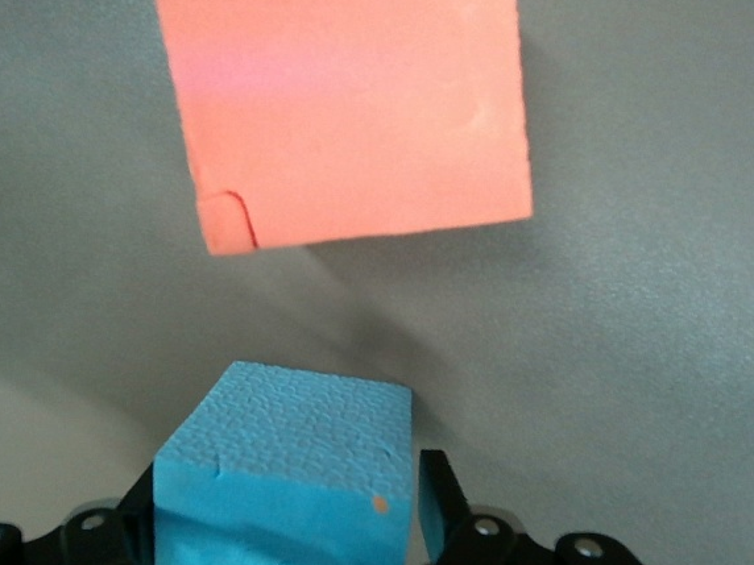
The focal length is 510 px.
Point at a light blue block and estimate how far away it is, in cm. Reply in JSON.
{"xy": [284, 490], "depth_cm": 11.3}
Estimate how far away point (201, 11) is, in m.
0.09
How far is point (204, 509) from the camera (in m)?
0.12
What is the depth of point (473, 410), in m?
0.17
